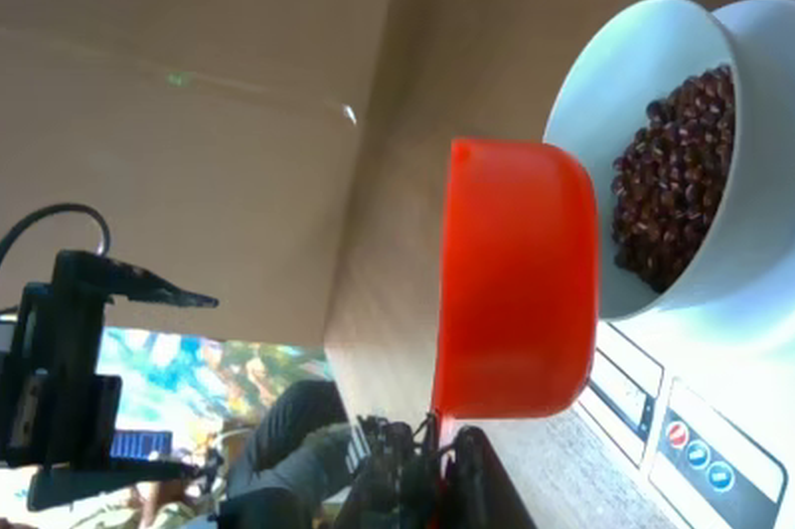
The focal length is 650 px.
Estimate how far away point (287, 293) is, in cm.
108.5
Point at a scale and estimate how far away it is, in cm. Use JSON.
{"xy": [722, 400], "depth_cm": 25.8}
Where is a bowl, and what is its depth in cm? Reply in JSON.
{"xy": [660, 42], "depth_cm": 25.4}
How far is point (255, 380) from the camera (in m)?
2.793
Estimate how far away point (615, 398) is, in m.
0.328
